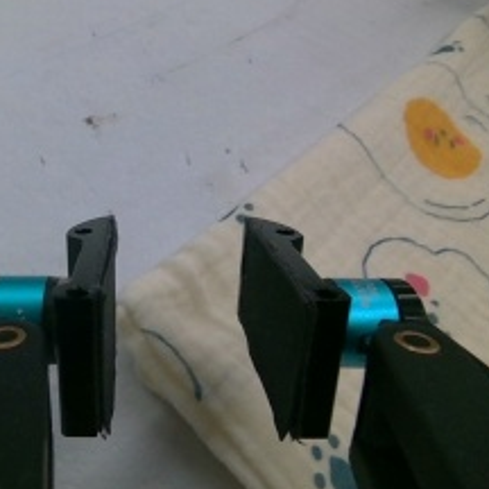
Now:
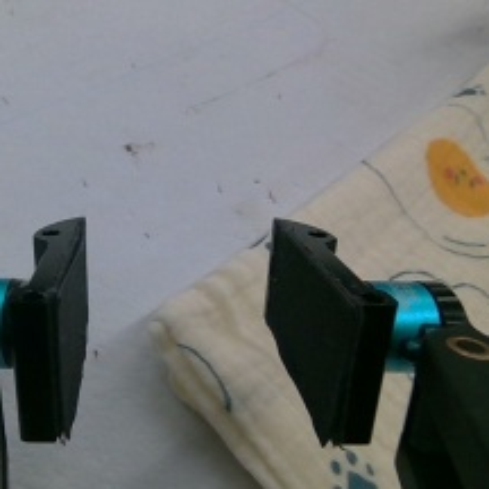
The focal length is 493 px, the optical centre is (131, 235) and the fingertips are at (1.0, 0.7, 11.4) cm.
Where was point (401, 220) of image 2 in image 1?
[380, 185]
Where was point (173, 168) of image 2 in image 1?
[137, 140]
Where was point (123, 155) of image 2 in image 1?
[83, 128]
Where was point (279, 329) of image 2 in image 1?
[246, 324]
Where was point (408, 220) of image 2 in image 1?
[387, 185]
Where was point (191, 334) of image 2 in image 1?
[155, 318]
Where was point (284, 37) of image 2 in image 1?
out of view
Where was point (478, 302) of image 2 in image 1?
[462, 267]
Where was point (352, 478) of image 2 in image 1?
[334, 464]
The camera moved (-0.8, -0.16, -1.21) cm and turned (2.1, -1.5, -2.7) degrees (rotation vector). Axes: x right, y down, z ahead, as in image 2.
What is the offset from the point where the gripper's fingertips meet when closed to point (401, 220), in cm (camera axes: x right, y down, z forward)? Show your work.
Same point in image 1: (380, 185)
Lens distortion: small
Without the rotation = (380, 185) rotated by (-2.1, 1.5, 2.7) degrees = (397, 215)
Shift in y = 215 - 220 = -5 px, too small to triangulate
Estimated depth ≈ 19.4 cm
Right of the camera = (x - centre x) × depth / focal length = (401 - 131) × 19.4 / 493 = 10.6 cm
Down from the camera = (y - centre y) × depth / focal length = (220 - 235) × 19.4 / 493 = -0.6 cm
Offset = (right, down, depth) - fingertips = (10.6, -0.6, 19.4) - (1.0, 0.7, 11.4) = (9.6, -1.3, 8.0) cm
Would the fingertips close on that exact spot? no
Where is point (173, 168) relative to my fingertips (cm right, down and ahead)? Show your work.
Same point in image 1: (137, 140)
Lens distortion: small
Without the rotation = (137, 140) rotated by (-2.1, 1.5, 2.7) degrees = (154, 159)
Shift in x = 154 - 173 = -19 px
Pixels from centre = 154 - 131 = 23 px
Depth = (focal length × move right - pixels from centre × move ahead) / shift = (493 × (-0.8) - 23 × (-1.21)) / (-19) = (-394.4 - (-27.83)) / (-19) = -366.57 / (-19) = 19.3 cm
Right of the camera = (x - centre x) × depth / focal length = (173 - 131) × 19.3 / 493 = 1.6 cm
Down from the camera = (y - centre y) × depth / focal length = (168 - 235) × 19.3 / 493 = -2.6 cm
Offset = (right, down, depth) - fingertips = (1.6, -2.6, 19.3) - (1.0, 0.7, 11.4) = (0.6, -3.3, 7.9) cm
Would the fingertips close on that exact spot? no
